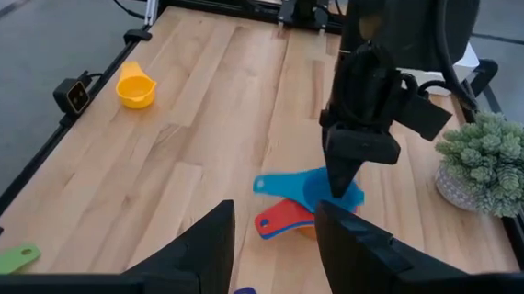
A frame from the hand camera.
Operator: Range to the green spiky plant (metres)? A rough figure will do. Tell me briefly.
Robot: From where the picture was taken, the green spiky plant is about 0.39 m away.
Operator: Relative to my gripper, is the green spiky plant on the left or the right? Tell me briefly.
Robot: To reach the green spiky plant, the hand has to go right.
